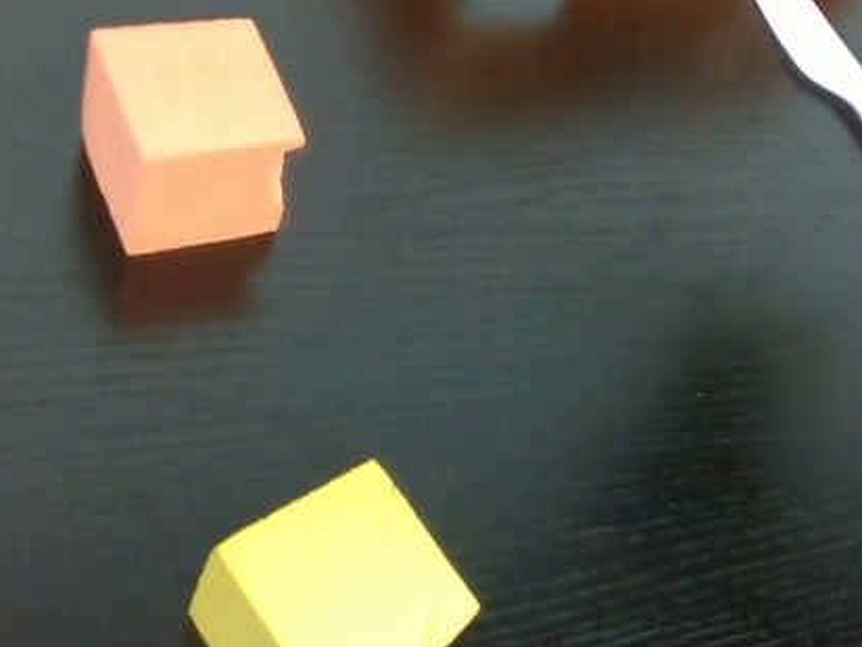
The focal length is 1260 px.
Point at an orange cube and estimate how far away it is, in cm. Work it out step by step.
Location: (193, 126)
Endpoints: (175, 23), (211, 241)
Size in the image = sqrt((211 - 175)**2 + (241 - 23)**2) = 221 px
Actual size ~ 5.1 cm
Depth = focal length * actual size / size in the image = 1260 * 5.1 / 221 = 29.1 cm
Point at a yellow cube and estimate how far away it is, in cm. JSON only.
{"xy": [332, 600], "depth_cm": 23.1}
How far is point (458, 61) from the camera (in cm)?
37.2
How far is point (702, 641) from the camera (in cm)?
29.6
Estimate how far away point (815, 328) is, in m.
0.365
